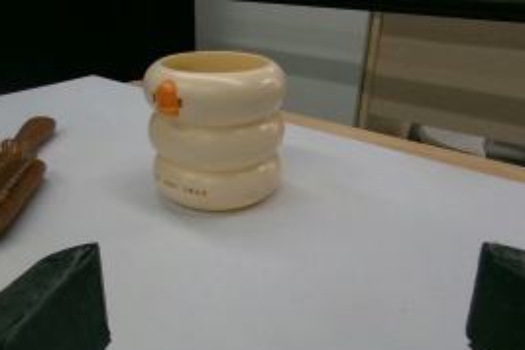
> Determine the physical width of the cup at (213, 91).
9.8 cm
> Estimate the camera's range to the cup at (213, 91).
27.2 cm
